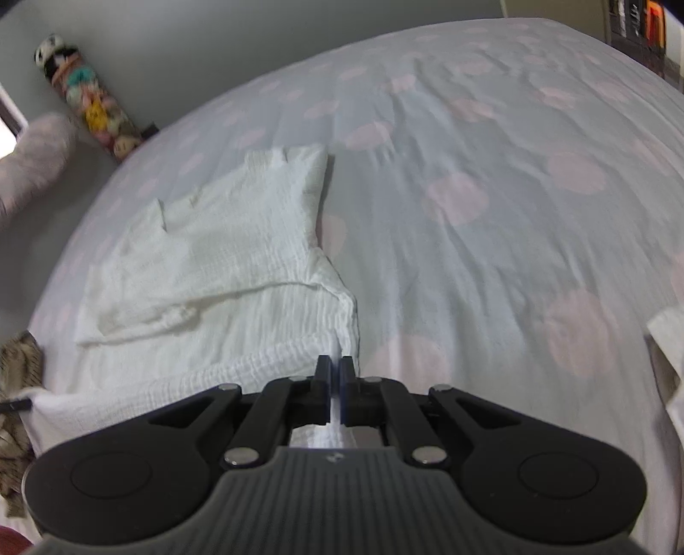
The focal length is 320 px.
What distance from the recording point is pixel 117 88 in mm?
1330

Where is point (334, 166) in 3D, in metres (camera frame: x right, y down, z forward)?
(-0.007, -0.154, 0.387)

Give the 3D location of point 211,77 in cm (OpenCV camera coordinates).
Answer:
(-71.6, -116.4, 138.7)

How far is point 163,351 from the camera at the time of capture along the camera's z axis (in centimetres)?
31.0

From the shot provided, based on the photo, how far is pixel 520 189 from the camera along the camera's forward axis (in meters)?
0.273

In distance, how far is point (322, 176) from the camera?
373 millimetres

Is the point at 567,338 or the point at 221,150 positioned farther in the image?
the point at 221,150

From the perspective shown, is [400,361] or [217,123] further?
[217,123]

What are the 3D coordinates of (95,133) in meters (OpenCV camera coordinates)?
(-1.517, -0.953, 1.363)

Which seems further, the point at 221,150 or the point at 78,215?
the point at 78,215

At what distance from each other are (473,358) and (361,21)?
1.619m

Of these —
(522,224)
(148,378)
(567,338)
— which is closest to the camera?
(567,338)

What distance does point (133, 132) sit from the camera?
154.4 centimetres

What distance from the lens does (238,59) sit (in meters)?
1.311

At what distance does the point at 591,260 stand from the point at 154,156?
1.016 metres

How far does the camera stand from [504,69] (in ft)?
1.336

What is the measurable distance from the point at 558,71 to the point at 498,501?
639 mm

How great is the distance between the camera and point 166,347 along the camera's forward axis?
0.312m

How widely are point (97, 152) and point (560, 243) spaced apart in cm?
229.6

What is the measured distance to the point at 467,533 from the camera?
3.5cm

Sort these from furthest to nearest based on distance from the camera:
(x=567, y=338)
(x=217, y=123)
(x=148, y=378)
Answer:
(x=217, y=123)
(x=148, y=378)
(x=567, y=338)

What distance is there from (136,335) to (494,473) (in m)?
0.403

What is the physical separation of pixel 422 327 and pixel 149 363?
11.54 inches
